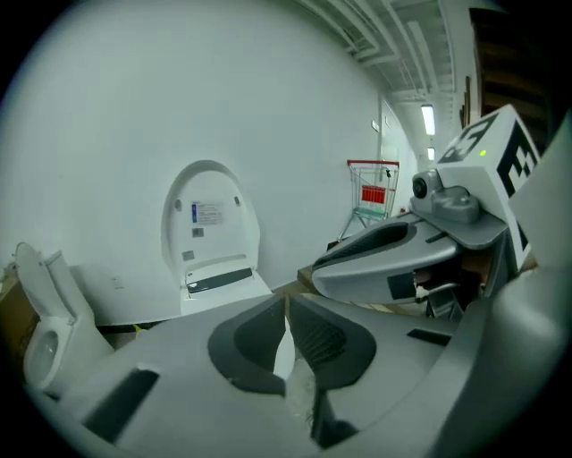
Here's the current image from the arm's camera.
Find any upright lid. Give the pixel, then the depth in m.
<210, 224>, 0.6 metres

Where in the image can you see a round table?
I can't answer that: there isn't a round table in the photo.

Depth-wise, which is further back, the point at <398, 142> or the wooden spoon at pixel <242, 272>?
I'd need a view that shows the wooden spoon, and this one doesn't.

